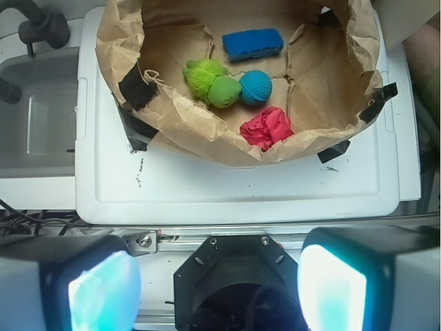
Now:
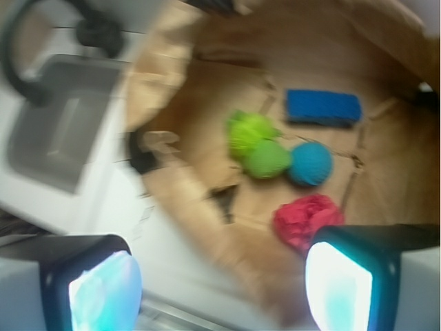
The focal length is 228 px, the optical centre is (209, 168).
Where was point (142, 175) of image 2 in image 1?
[139, 111]
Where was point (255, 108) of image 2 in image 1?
[202, 57]
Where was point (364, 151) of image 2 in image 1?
[292, 69]
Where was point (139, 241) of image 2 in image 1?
[140, 189]
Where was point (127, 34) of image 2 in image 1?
[69, 22]
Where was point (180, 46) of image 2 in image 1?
[133, 13]
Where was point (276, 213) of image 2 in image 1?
[242, 128]
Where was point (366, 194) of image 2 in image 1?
[301, 100]
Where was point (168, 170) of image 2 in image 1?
[161, 95]
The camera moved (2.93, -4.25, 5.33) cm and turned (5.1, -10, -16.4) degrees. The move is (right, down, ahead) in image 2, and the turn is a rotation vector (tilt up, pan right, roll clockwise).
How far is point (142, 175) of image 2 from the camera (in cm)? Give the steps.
Match in image 1: (139, 111)
Lens distortion: small
Corrected for the turn = (139, 111) rotated by (-5.1, 10, 16.4) degrees = (196, 122)
Shift in x = 196 − 142 = 54 px
Pixels from centre = 196 − 209 = -13 px
Depth = (focal length × move right − pixels from centre × move ahead) ÷ shift = (228 × 2.93 − (-13) × 5.33) ÷ 54 = (668.04 − (-69.29)) ÷ 54 = 737.33 ÷ 54 = 13.7 cm
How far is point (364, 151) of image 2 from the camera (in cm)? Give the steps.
Match in image 1: (292, 69)
Lens distortion: too large to triangulate
Depth ≈ 21.1 cm
